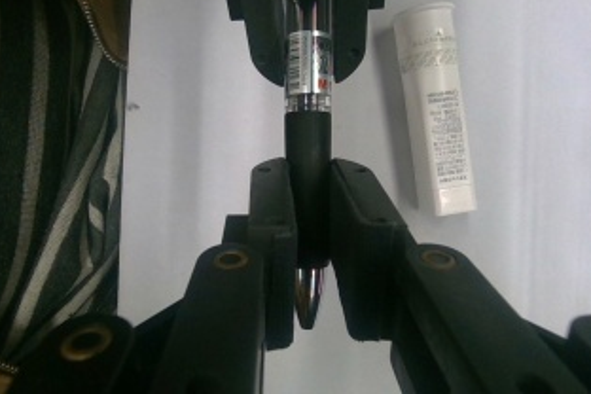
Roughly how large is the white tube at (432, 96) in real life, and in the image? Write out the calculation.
Real span ≈ 8.6 cm
Edge pixels: (422, 6), (446, 213)
Span in pixels = sqrt((446 - 422)^2 + (213 - 6)^2) = 208 px
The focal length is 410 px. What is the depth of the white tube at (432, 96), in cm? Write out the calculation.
Depth = focal length * real span / span in pixels = 410 * 8.6 / 208 = 17.0 cm
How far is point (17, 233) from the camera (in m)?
0.203
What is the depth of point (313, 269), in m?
0.089
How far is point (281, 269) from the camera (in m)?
0.069
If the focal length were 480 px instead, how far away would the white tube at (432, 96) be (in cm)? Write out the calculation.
Depth = focal length * real span / span in pixels = 480 * 8.6 / 208 = 19.8 cm
